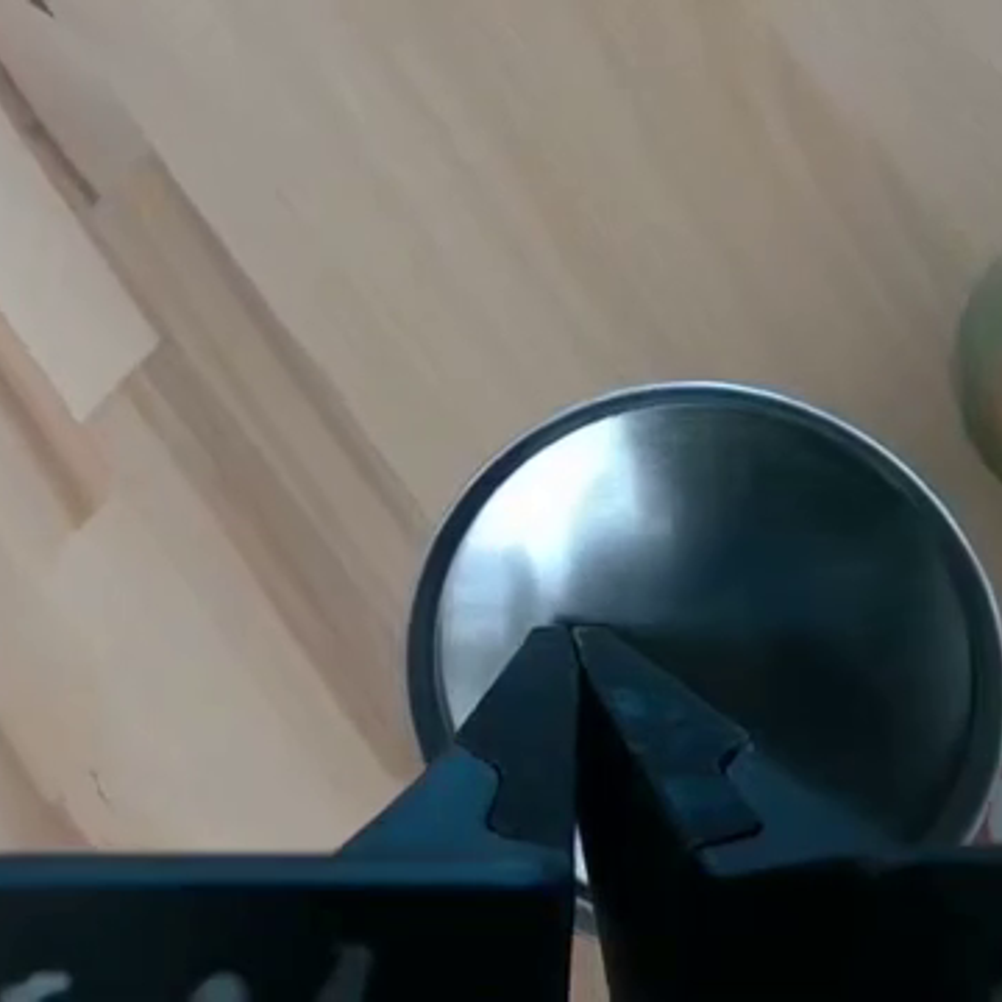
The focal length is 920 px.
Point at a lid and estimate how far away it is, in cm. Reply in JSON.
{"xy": [700, 519], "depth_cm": 12.6}
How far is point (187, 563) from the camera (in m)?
0.290
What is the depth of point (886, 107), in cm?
18.3
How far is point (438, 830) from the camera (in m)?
0.061
